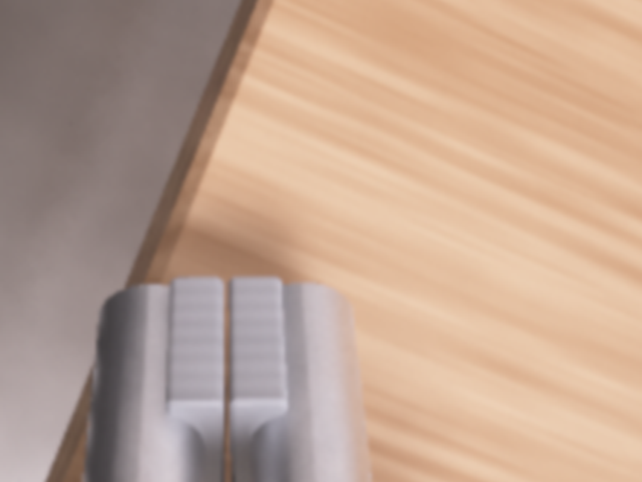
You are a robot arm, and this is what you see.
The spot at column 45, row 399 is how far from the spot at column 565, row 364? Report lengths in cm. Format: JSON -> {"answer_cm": 89.5}
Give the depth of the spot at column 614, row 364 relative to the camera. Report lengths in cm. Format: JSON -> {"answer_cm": 17.6}
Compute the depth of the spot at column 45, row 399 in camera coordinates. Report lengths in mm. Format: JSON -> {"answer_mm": 1015}
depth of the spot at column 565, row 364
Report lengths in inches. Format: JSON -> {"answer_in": 6.8}
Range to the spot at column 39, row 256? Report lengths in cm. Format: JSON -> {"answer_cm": 102.0}
